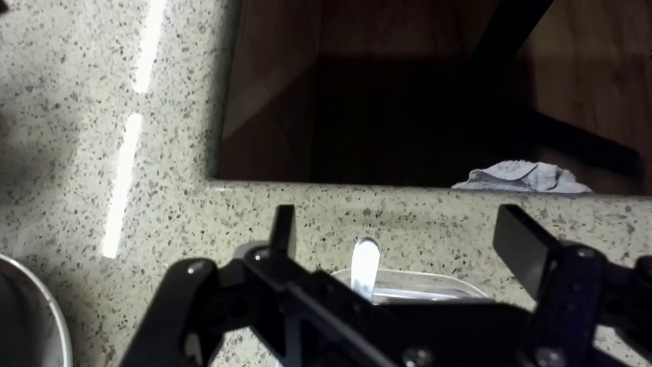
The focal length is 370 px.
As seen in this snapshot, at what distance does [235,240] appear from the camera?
0.279m

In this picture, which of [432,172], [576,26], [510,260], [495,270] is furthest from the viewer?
[576,26]

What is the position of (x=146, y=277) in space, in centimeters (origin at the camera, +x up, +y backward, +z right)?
(-7.0, -27.9, -13.6)

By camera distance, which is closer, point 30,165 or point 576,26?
point 30,165

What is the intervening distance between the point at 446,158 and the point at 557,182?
0.750 meters

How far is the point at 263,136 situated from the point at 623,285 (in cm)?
44.4

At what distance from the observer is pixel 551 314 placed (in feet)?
0.269

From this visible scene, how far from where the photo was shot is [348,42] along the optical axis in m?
1.180

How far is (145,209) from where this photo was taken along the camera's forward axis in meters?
0.292

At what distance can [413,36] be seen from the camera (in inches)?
46.32

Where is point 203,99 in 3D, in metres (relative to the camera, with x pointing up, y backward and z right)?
(0.070, -0.308, -0.103)

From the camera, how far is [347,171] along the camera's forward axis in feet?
3.541

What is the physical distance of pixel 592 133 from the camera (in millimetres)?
1066

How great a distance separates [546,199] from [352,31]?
105.3 centimetres

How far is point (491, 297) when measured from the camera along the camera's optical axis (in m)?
0.251

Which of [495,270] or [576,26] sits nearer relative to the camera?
[495,270]

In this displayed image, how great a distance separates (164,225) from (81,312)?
0.283ft

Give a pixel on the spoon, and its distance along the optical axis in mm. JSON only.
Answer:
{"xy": [364, 267], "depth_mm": 196}
